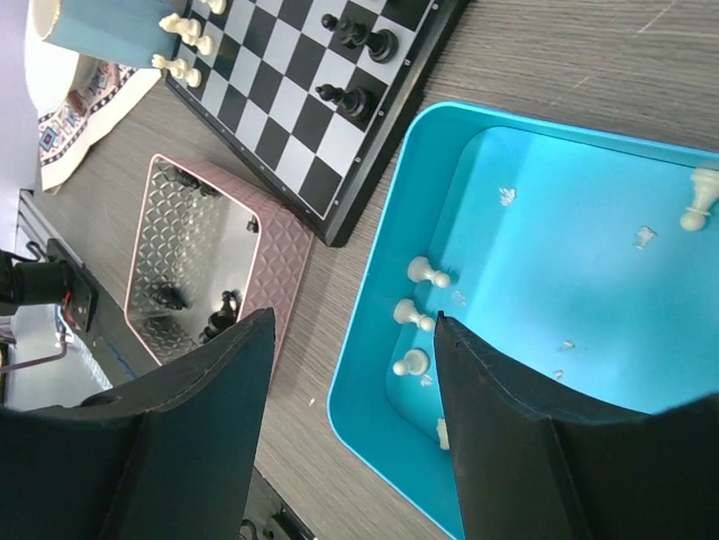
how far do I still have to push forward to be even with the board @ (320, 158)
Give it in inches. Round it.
7
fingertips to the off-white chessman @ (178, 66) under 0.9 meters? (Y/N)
Y
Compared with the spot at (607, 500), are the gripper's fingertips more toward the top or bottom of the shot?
top
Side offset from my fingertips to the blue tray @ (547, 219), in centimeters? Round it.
right: 10
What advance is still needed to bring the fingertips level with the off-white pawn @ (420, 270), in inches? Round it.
3
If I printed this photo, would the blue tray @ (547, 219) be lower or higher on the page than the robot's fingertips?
higher
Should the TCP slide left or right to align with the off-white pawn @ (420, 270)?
right
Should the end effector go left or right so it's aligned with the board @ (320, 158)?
left
